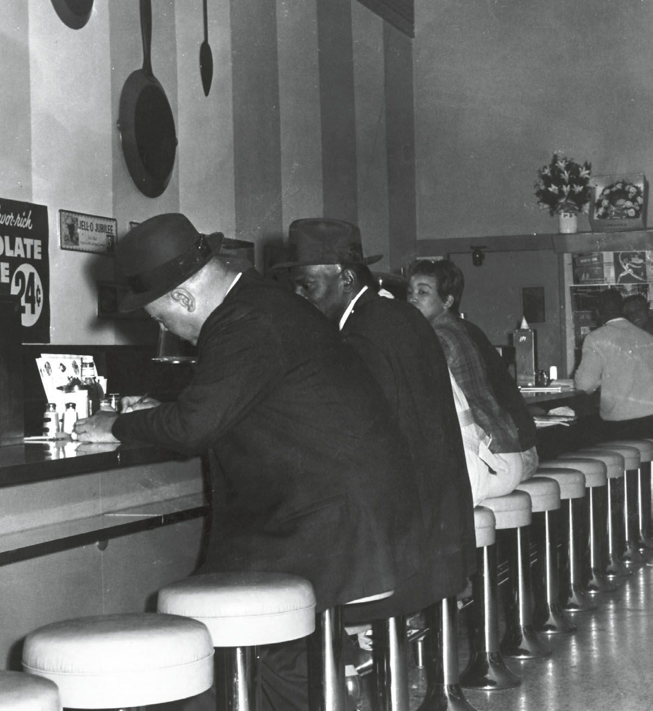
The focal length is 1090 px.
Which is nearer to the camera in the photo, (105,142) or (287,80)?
(105,142)

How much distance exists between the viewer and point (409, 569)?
249cm

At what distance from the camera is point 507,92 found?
8.86m

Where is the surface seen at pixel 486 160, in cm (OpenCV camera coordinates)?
(131, -159, 888)

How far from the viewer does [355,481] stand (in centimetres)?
235

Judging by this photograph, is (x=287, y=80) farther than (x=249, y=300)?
Yes

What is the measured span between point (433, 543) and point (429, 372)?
47 cm

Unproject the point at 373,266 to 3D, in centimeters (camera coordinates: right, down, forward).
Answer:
(36, -69, 835)

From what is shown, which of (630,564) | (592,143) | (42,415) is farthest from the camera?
(592,143)

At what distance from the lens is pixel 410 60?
29.9 ft

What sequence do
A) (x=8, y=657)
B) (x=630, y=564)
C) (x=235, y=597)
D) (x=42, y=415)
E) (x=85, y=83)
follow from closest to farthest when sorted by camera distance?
(x=235, y=597), (x=8, y=657), (x=42, y=415), (x=85, y=83), (x=630, y=564)

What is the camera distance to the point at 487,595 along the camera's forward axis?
3.84m

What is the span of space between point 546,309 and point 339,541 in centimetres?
646

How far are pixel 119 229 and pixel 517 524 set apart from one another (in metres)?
2.41

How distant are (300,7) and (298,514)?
5.60 m

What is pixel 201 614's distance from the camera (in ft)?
7.09

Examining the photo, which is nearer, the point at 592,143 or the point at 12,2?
the point at 12,2

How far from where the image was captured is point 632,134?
851 cm

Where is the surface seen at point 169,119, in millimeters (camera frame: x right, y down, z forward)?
(-801, -1200, 5531)

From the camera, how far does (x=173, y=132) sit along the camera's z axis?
5.60 metres

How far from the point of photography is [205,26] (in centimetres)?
598

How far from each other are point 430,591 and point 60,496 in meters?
1.00

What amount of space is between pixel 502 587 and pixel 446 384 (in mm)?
2438
